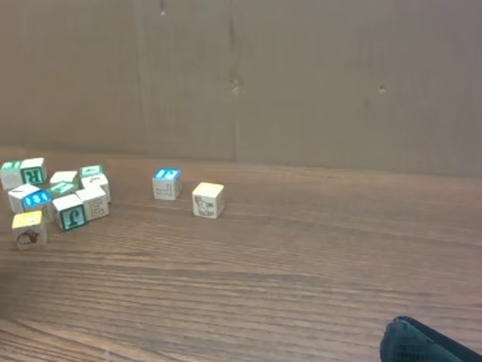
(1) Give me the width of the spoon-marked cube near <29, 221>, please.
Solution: The true width of the spoon-marked cube near <29, 221> is 3.4 centimetres.
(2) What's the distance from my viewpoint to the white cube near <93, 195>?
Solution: The white cube near <93, 195> appears at a camera distance of 51.3 centimetres.
